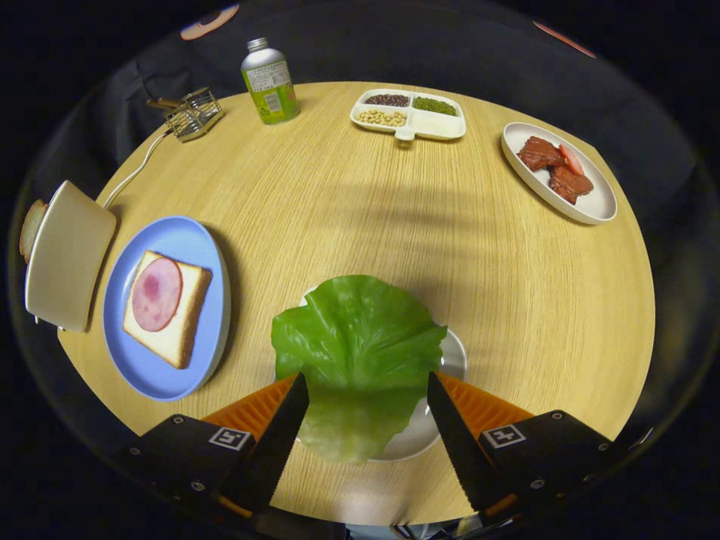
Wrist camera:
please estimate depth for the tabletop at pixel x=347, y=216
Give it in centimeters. About 23.5 cm from the camera.
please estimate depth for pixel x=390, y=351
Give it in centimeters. About 14.6 cm from the camera.
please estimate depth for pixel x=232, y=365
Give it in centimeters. About 18.5 cm from the camera.
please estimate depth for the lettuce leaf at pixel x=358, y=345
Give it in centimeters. About 14.8 cm from the camera.
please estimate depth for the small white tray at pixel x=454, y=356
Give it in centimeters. About 16.7 cm from the camera.
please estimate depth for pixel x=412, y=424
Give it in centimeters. About 15.5 cm from the camera.
